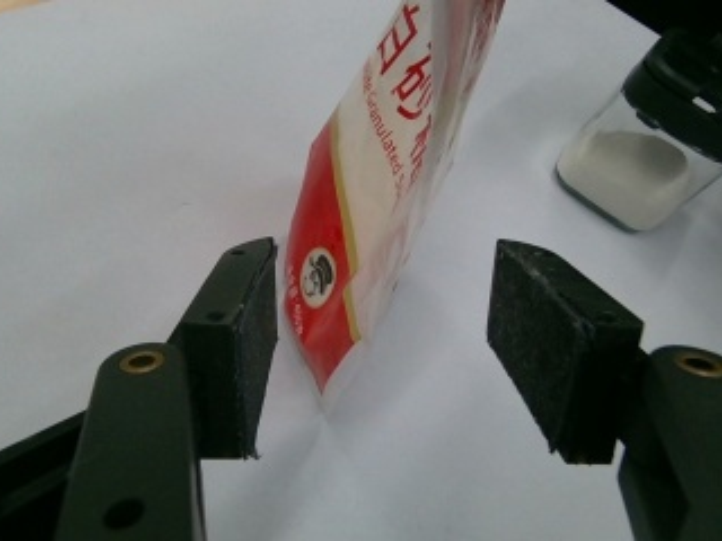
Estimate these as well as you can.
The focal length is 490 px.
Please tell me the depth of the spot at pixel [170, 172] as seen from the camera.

235 millimetres

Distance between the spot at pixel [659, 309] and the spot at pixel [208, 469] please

259 millimetres

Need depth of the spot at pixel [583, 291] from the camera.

83 millimetres

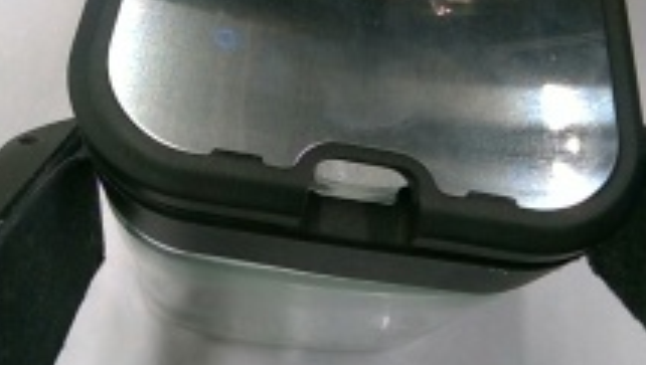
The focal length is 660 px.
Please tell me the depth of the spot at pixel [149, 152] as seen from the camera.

70 millimetres

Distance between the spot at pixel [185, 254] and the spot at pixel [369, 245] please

24 millimetres

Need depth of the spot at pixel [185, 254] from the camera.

84 millimetres

